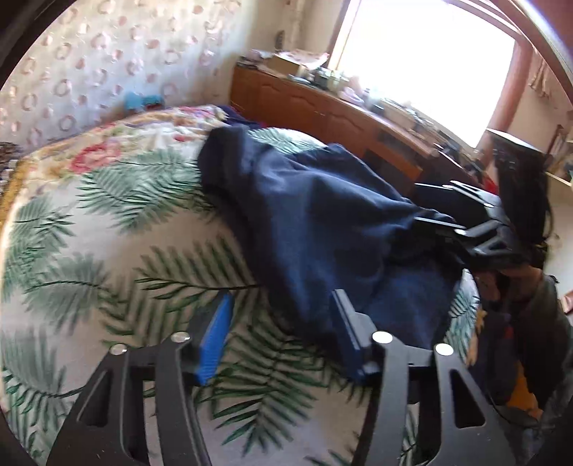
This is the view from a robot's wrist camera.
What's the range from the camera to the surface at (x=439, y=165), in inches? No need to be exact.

22

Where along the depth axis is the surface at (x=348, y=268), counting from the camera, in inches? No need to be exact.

6

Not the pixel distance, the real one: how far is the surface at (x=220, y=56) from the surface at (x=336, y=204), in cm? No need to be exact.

206

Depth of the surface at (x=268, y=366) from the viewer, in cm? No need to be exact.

13

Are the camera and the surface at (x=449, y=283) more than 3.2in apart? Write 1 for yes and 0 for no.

1

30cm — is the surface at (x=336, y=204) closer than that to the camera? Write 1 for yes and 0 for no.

1

